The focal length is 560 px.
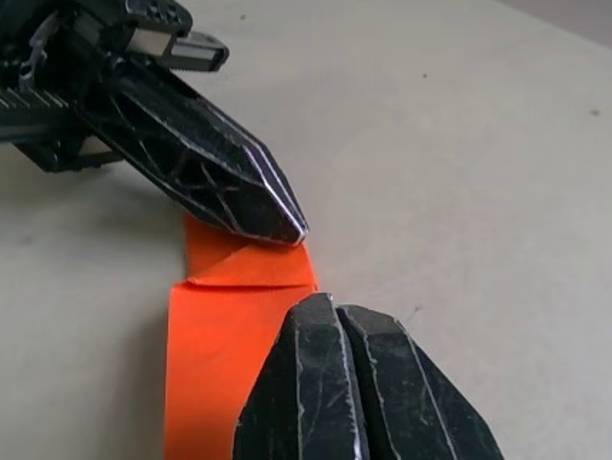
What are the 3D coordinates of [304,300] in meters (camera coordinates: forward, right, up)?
(0.092, 0.000, -0.012)

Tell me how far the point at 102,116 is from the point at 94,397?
2.85 inches

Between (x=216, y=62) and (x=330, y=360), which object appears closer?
(x=330, y=360)

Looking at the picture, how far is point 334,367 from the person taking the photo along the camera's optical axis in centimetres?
7.0

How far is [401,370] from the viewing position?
0.071 m

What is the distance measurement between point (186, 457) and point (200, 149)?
7.5 cm

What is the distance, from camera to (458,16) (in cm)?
26.2

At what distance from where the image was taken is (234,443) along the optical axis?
0.216ft

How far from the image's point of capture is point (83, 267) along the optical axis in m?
0.160

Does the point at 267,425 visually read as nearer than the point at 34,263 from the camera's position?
Yes

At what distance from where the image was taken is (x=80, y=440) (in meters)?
0.120

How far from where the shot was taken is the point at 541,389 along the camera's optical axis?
0.122m

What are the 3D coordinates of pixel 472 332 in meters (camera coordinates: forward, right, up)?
(0.135, 0.040, -0.025)

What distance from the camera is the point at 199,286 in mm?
142

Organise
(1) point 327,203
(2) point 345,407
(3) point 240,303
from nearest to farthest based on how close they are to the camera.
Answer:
(2) point 345,407
(3) point 240,303
(1) point 327,203

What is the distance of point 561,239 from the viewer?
0.157m

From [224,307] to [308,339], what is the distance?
0.209ft

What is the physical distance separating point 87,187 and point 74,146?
0.097 feet

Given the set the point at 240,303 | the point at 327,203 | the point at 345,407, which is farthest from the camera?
the point at 327,203

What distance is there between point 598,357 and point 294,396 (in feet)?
0.306

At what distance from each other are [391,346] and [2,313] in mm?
117

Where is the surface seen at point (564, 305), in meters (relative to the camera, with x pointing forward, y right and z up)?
(0.140, 0.065, -0.019)

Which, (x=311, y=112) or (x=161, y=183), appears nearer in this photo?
(x=161, y=183)
